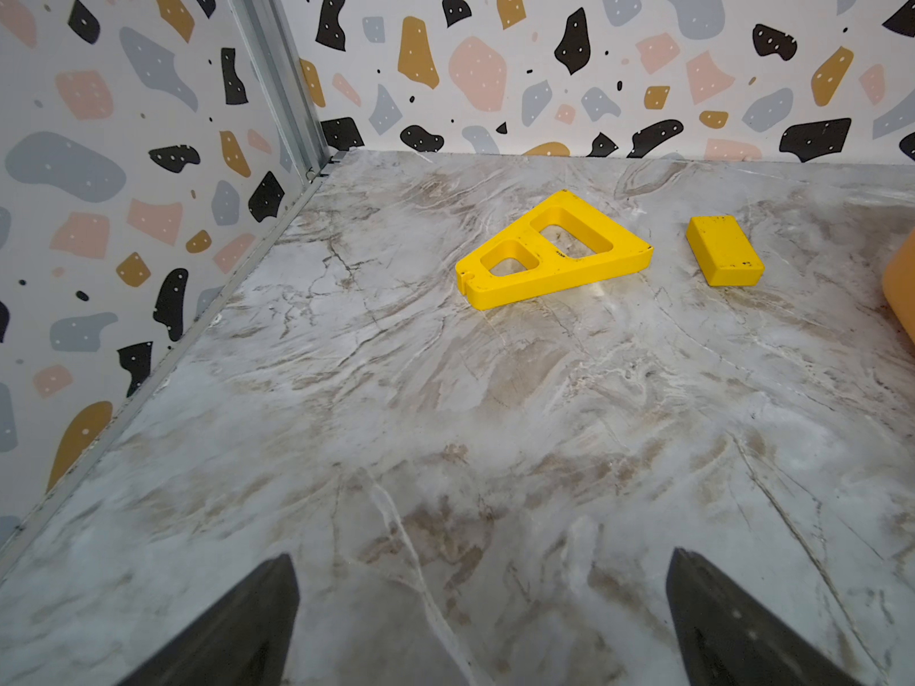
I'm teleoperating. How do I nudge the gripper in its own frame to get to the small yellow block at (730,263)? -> 162 millimetres to the right, then 26 millimetres up, then 187 millimetres forward.
